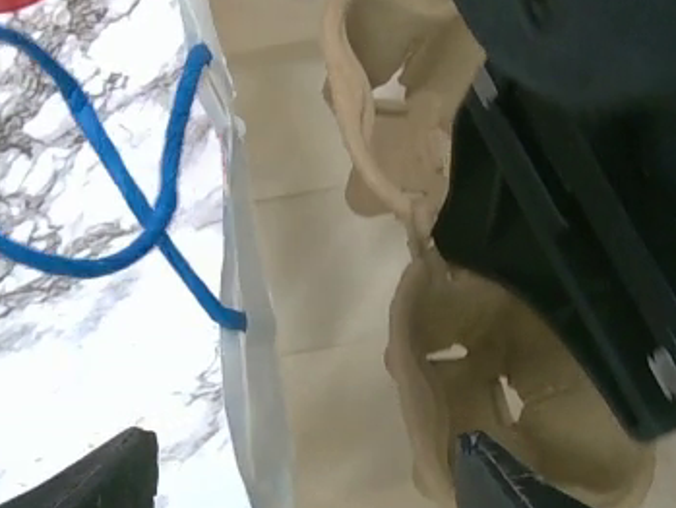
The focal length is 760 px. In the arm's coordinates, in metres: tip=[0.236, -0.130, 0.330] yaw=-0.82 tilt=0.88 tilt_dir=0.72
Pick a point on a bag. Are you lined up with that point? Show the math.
Bag: at (345, 406)
Spot straight below the gripper: (306, 384)
Offset right in the image ≈ 0.023 m
Offset up in the image ≈ -0.013 m
Image right, in the arm's axes = (cos(yaw), sin(yaw)) = (cos(-0.82), sin(-0.82)) = (0.682, -0.731)
Image up, in the arm's axes = (-sin(yaw), cos(yaw)) = (0.731, 0.682)
Move = offset right × image right + offset up × image up = 0.023 × (0.682, -0.731) + (-0.013) × (0.731, 0.682) = (0.006, -0.026) m
Goal = tip + move = (0.236, -0.130) + (0.006, -0.026) = (0.242, -0.156) m
Distance to move = √(0.006² + (-0.026)²) = 0.027 m
Lined up (within 0.02 m)? 0.027 ≥ 0.02, so no
